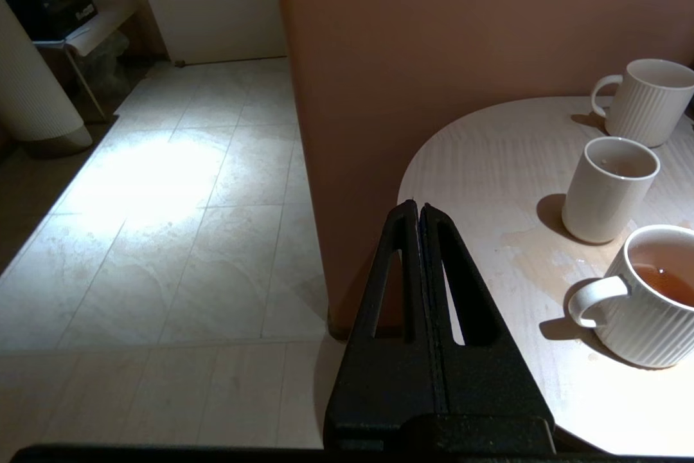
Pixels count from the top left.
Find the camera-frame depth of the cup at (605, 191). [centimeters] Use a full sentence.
The estimated depth of the cup at (605, 191) from the camera is 41.0 cm.
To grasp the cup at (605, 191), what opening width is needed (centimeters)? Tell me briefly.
The cup at (605, 191) measures 6.7 cm across.
